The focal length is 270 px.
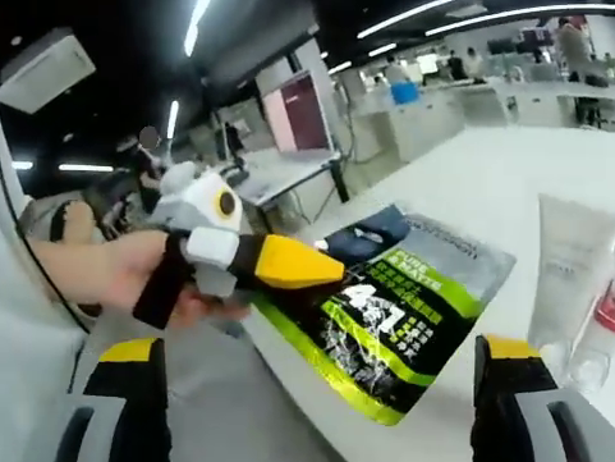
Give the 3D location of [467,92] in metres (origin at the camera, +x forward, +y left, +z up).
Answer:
(1.636, -1.233, 1.068)

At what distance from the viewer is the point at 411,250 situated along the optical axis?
6.20 inches

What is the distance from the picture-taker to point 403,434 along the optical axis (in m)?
0.187

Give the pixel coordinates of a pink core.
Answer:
[614,307]

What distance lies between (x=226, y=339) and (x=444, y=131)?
2592 millimetres

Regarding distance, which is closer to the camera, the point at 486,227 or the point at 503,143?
the point at 486,227

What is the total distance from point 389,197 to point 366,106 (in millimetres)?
3120

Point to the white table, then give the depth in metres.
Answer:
(490, 182), 0.530 metres

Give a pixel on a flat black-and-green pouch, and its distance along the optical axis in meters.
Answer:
(407, 305), 0.127 meters

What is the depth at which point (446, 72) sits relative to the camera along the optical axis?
151.33 inches

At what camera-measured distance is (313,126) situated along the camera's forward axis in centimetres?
69.4

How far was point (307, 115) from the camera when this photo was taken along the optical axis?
697mm

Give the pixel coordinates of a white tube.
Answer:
[570, 260]

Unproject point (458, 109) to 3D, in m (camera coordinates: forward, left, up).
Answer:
(1.825, -1.240, 0.999)

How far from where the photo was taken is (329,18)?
11.429 ft

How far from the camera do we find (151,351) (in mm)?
86

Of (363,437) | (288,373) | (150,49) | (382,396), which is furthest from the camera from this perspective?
(150,49)

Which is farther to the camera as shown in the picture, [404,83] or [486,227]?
[404,83]

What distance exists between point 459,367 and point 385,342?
184 mm

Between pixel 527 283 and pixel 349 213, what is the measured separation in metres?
0.466

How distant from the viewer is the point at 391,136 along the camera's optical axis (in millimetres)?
3242
